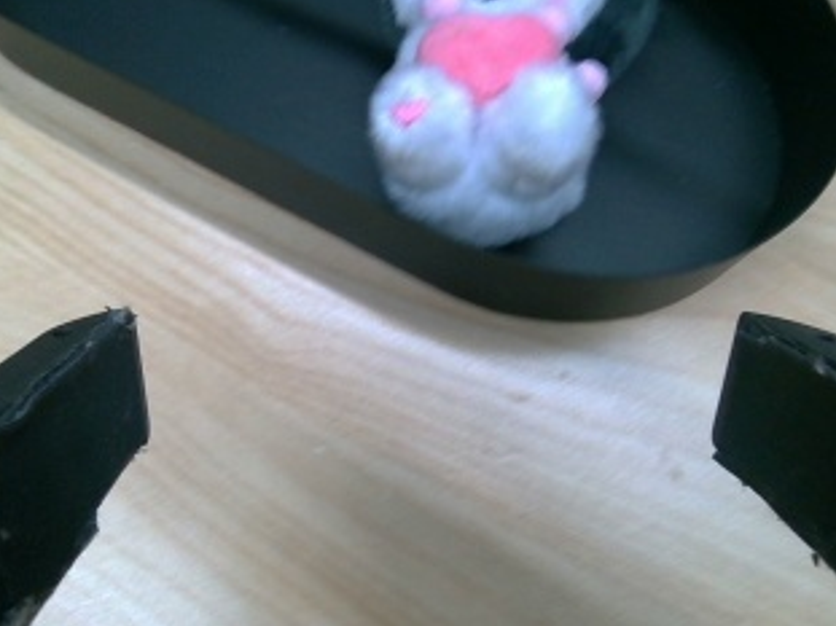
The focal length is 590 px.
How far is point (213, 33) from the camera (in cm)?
19.5
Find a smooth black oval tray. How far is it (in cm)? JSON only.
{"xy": [237, 71], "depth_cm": 18.9}
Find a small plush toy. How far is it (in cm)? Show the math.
Location: (485, 100)
Edges: (371, 107), (599, 119)
Apparent span = √((599 − 371)² + (119 − 107)²) = 228 px
True span ≈ 5.0 cm
Distance = focal length × true span / apparent span = 590 × 5.0 / 228 = 12.9 cm
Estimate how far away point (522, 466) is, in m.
0.144
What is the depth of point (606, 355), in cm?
15.5
